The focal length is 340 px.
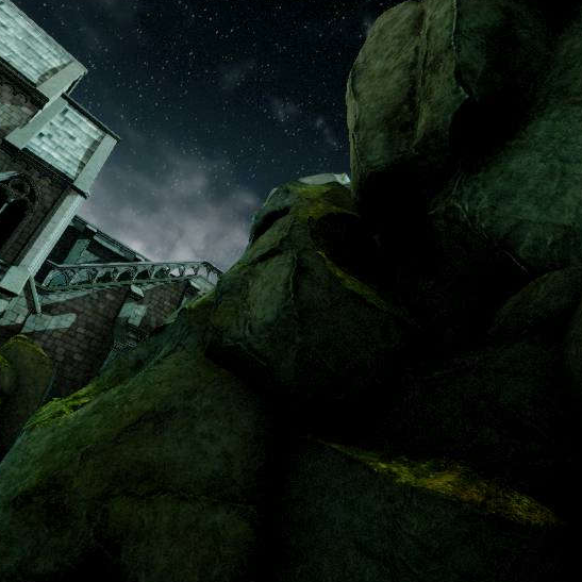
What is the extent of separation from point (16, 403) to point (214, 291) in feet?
33.2

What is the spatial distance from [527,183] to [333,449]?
4.11m

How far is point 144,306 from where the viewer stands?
2058cm

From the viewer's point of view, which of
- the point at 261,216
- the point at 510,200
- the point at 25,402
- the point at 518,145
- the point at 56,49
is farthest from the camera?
the point at 56,49

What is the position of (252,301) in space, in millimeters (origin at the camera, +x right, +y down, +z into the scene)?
(-642, 190, 5661)

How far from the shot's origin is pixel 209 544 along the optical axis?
11.8 ft

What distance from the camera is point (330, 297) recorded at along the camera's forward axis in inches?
200

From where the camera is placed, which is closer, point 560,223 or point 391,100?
point 560,223

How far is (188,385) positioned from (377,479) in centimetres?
313

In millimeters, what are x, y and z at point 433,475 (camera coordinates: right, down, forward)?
(1294, 1678, 3013)

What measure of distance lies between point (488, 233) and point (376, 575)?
3917 mm

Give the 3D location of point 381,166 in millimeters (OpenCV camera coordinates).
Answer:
(1543, -2114, 5954)

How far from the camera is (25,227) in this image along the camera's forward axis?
16.3m

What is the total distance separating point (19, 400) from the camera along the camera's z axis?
11878mm

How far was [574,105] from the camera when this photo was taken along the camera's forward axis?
186 inches

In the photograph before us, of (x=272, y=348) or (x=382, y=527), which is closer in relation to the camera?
(x=382, y=527)

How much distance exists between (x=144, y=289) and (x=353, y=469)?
1995 cm

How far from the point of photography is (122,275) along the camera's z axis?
2253 centimetres

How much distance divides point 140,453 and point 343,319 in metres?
3.31

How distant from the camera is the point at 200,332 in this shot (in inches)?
236

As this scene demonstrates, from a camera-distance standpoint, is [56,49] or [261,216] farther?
[56,49]

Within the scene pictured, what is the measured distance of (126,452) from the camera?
4.38 m

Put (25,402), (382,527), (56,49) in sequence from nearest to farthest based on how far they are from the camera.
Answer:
1. (382,527)
2. (25,402)
3. (56,49)
